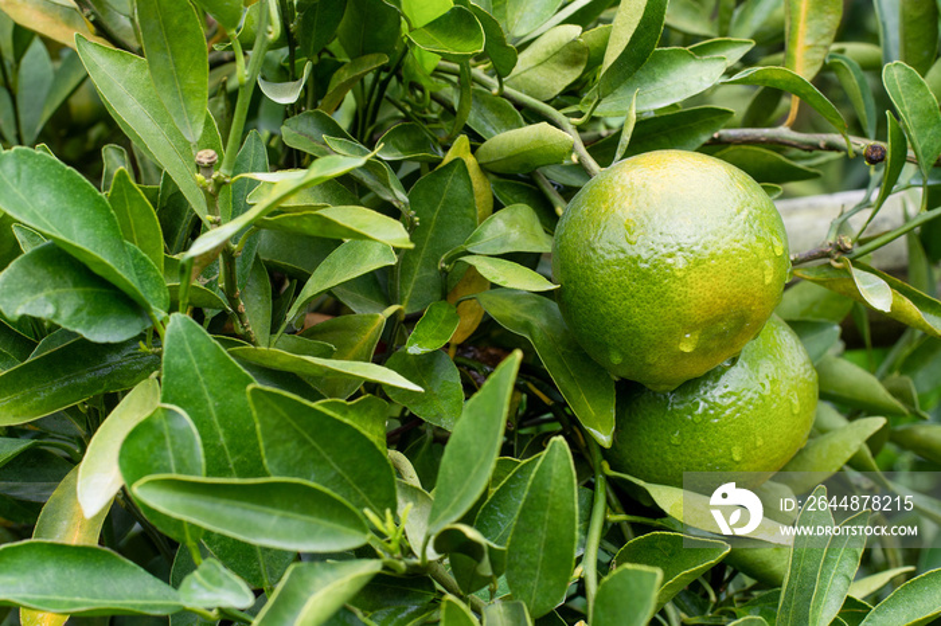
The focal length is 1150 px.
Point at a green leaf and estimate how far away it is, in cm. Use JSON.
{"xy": [258, 509], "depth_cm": 25.2}
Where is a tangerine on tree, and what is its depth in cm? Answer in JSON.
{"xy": [668, 266], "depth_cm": 32.3}
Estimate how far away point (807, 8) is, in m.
0.438
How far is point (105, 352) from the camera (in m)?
0.309
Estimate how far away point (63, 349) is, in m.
0.304
